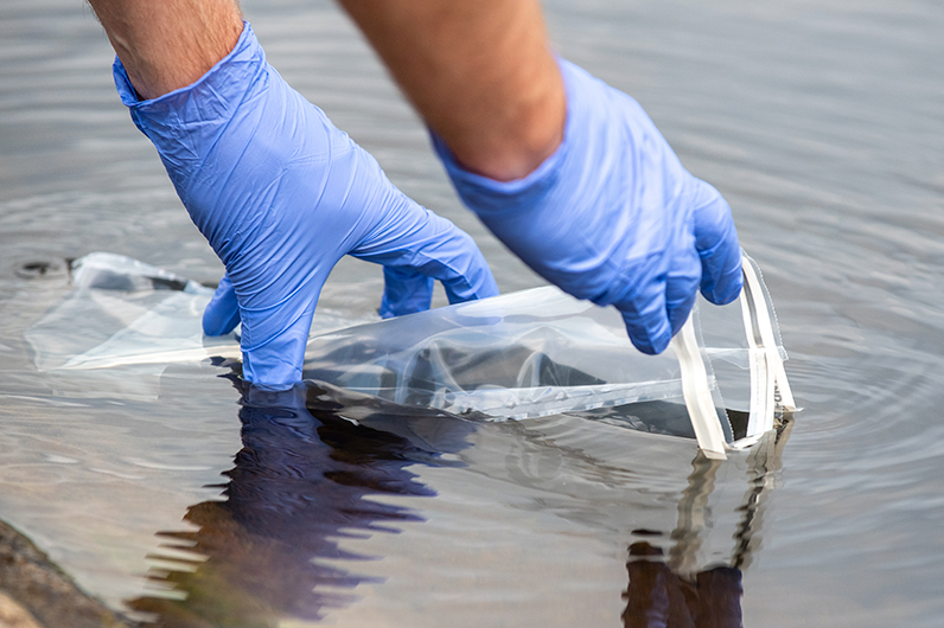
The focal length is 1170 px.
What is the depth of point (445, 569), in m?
0.55
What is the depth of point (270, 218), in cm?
65.5
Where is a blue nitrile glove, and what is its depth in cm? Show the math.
Pixel: (289, 210)
Endpoints: (115, 61), (407, 313)
Apparent size = √((407 − 115)² + (313 − 61)²) = 386 px
True size ≈ 21.9 cm
Distance = focal length × true size / apparent size = 1170 × 21.9 / 386 = 66.4 cm
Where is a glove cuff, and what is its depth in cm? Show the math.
Pixel: (196, 93)
Endpoints: (132, 117), (267, 63)
Apparent size = √((267 − 132)² + (117 − 63)²) = 145 px
True size ≈ 7.9 cm
Distance = focal length × true size / apparent size = 1170 × 7.9 / 145 = 63.7 cm
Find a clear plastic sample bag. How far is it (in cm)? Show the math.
Pixel: (453, 353)
Endpoints: (44, 318), (785, 377)
Apparent size = √((785 − 44)² + (377 − 318)²) = 743 px
True size ≈ 41.9 cm
Distance = focal length × true size / apparent size = 1170 × 41.9 / 743 = 66.0 cm
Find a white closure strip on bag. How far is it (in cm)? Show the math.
Pixel: (757, 375)
Endpoints: (747, 263), (754, 441)
Apparent size = √((754 − 747)² + (441 − 263)²) = 178 px
True size ≈ 9.5 cm
Distance = focal length × true size / apparent size = 1170 × 9.5 / 178 = 62.4 cm
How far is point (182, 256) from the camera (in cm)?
86.4
